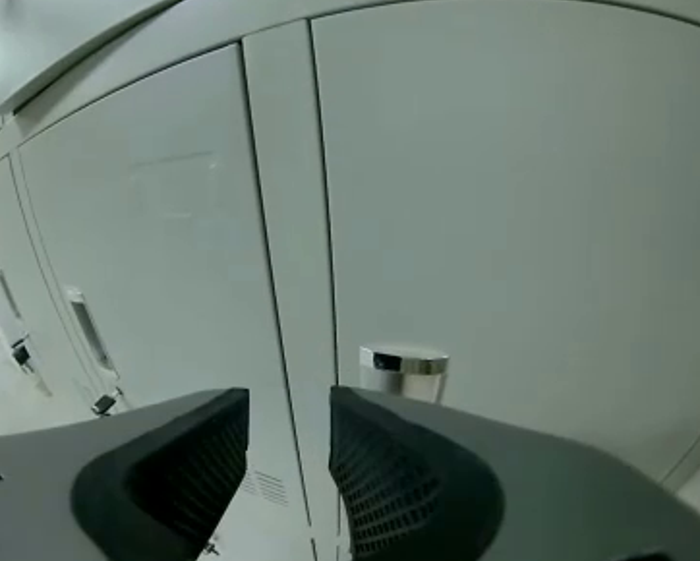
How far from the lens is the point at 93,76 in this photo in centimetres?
10.4

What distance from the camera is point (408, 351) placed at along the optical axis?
139 millimetres

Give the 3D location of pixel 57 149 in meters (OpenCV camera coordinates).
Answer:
(-0.211, -0.092, 0.133)

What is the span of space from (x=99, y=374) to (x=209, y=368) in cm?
20.5

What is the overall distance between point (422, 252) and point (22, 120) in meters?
0.324

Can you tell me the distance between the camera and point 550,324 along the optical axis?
119 mm

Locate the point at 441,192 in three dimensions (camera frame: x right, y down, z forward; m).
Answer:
(0.035, -0.032, 0.106)

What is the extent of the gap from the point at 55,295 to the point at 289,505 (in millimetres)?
330

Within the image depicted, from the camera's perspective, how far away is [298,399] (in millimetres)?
174

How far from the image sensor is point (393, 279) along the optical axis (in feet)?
0.411

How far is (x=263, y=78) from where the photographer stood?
0.317 feet

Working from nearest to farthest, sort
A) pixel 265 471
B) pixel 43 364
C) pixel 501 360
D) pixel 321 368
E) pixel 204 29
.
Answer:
pixel 204 29 → pixel 501 360 → pixel 321 368 → pixel 265 471 → pixel 43 364

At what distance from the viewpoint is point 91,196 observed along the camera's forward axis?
5.65 inches

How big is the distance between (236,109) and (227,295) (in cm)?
9.6

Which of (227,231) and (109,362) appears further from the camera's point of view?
(109,362)

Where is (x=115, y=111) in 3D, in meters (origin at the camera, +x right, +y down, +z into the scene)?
(-0.129, -0.094, 0.112)

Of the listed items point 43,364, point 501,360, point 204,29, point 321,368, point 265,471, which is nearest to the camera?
point 204,29

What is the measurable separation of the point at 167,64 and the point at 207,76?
0.091 ft

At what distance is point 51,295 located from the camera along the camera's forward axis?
0.717 feet

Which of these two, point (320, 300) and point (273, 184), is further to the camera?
point (320, 300)

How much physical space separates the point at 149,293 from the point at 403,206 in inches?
6.64

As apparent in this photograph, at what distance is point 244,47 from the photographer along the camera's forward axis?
0.091 meters

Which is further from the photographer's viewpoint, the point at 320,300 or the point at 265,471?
the point at 265,471
